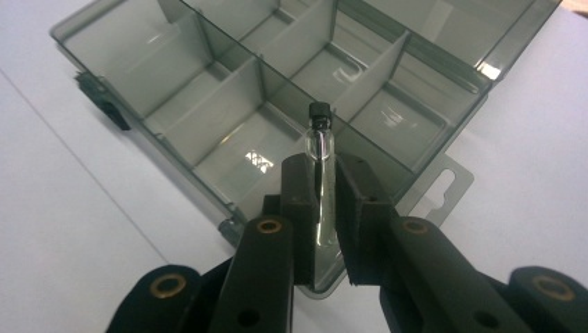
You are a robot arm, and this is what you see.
1. Which of the two, the point at x=96, y=101 or the point at x=144, y=39, is further from the camera?
point at x=144, y=39
2. Give the pixel coordinates of the box. (Use 'n/a' if it's out of view.)
x=229, y=118
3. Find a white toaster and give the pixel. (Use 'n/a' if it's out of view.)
n/a
4. How far is the point at x=517, y=218 from where the picture was taken (mm)? Digits only.
161
